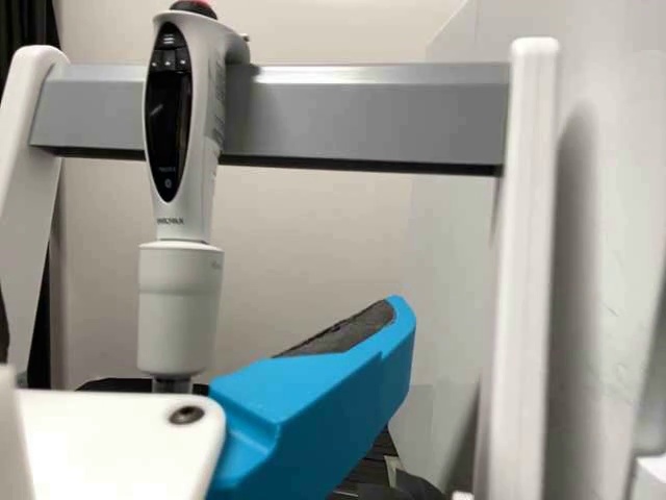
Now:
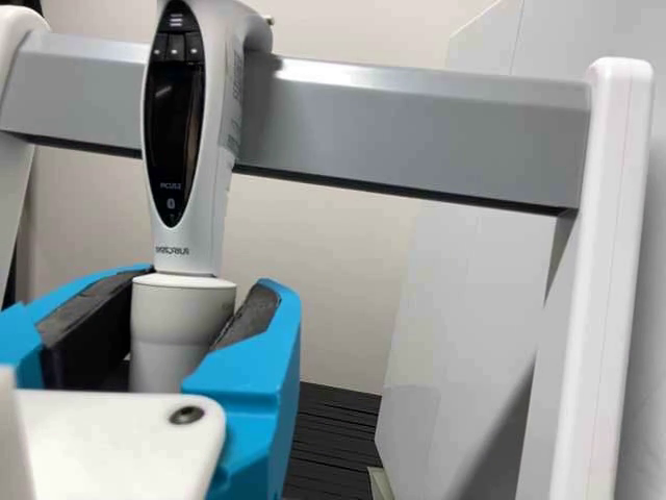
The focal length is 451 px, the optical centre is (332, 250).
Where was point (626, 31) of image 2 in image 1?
[551, 18]
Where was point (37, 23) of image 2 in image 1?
[59, 58]
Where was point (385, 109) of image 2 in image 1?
[343, 99]
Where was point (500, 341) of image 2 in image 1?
[477, 304]
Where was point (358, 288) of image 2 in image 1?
[369, 292]
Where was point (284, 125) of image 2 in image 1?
[261, 119]
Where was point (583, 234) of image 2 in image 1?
[507, 185]
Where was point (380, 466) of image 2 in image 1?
[395, 454]
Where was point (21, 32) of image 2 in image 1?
[46, 66]
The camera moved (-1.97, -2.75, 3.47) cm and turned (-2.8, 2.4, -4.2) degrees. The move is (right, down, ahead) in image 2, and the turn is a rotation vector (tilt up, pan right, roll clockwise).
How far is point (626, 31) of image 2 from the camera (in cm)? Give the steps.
In image 1: (551, 18)
Lens distortion: small
Corrected for the turn = (551, 18) rotated by (2.8, -2.4, 4.2) degrees = (551, 11)
Parallax in x = 551 - 626 = -75 px
Pixels from centre = 551 - 332 = 219 px
Depth = (focal length * move right - pixels from centre * move ahead) / parallax = (451 * (-1.97) - 219 * 3.47) / (-75) = (-888.47 - 759.93) / (-75) = -1648.4 / (-75) = 22.0 cm
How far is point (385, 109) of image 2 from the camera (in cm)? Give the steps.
In image 1: (343, 99)
Lens distortion: small
Corrected for the turn = (343, 99) rotated by (2.8, -2.4, 4.2) degrees = (336, 75)
Parallax in x = 336 - 385 = -49 px
Pixels from centre = 336 - 332 = 4 px
Depth = (focal length * move right - pixels from centre * move ahead) / parallax = (451 * (-1.97) - 4 * 3.47) / (-49) = (-888.47 - 13.88) / (-49) = -902.35 / (-49) = 18.4 cm
